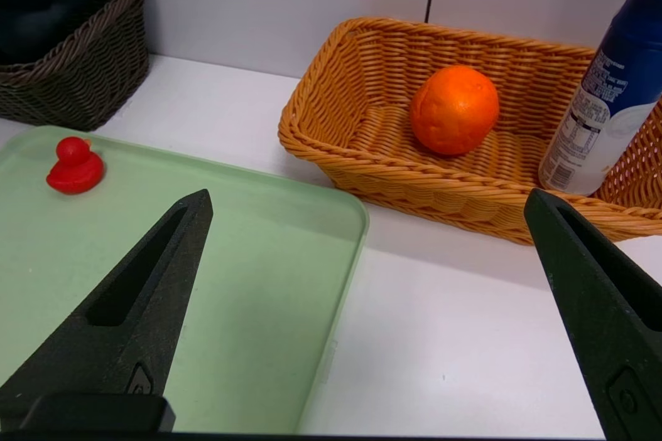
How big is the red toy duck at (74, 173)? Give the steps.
Actual span: about 5.2 cm
Edge pixels: (68, 194), (86, 140)
Span in the image = sqrt((86 - 68)^2 + (194 - 140)^2) = 57 px
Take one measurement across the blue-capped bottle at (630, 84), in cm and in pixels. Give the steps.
Actual span: about 4.8 cm
Edge pixels: (593, 59), (656, 102)
Span in the image = sqrt((656 - 593)^2 + (102 - 59)^2) = 76 px
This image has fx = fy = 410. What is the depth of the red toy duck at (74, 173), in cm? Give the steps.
Depth = focal length * actual span / span in the image = 410 * 5.2 / 57 = 37.4 cm
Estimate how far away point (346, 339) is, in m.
0.294
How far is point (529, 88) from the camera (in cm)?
38.2
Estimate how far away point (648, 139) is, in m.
0.322
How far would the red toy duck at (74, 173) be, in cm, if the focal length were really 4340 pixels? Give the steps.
Depth = focal length * actual span / span in the image = 4340 * 5.2 / 57 = 395.9 cm
